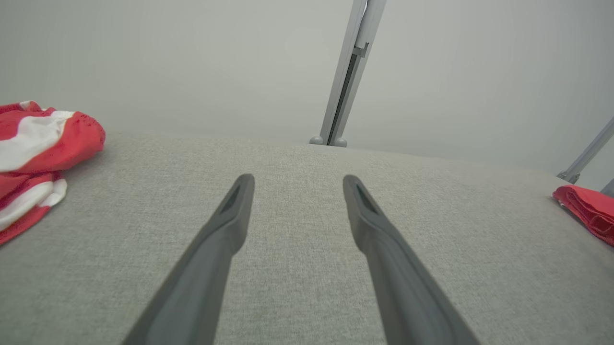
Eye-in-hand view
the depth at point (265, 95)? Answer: about 594 millimetres
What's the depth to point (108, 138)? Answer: about 292 millimetres
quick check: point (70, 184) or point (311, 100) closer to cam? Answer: point (70, 184)
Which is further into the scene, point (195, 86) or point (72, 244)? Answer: point (195, 86)
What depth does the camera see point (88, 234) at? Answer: about 171 millimetres
